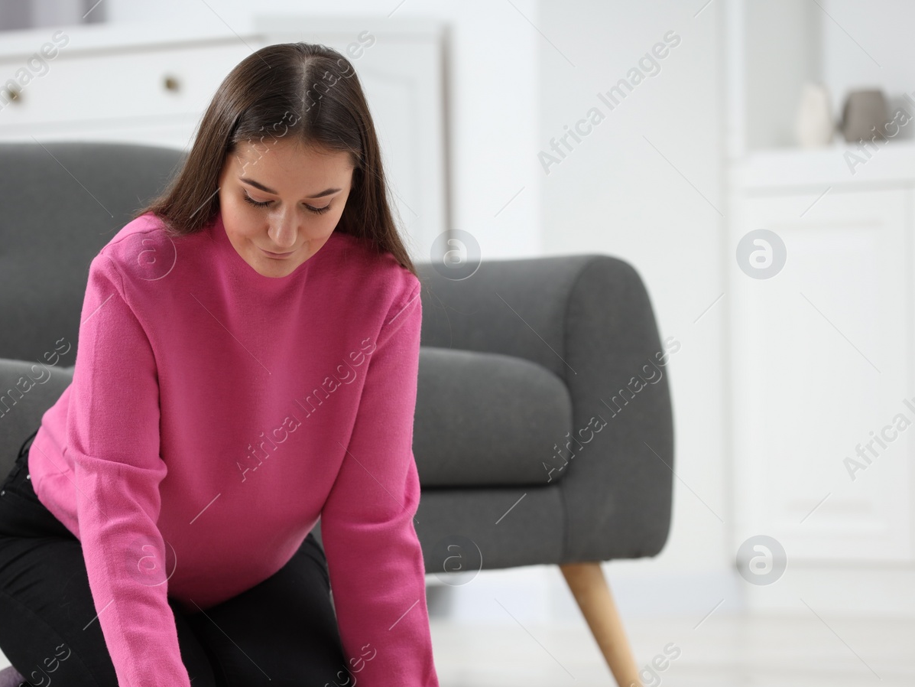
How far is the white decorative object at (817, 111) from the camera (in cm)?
717.1
